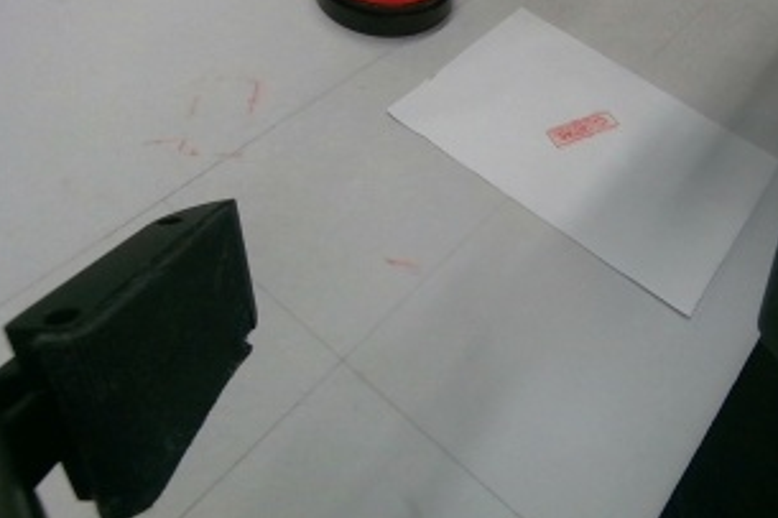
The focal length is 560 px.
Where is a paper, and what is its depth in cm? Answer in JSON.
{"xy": [585, 151], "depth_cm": 24.2}
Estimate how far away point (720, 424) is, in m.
0.205
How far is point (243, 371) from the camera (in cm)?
17.5
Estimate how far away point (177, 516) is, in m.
0.153
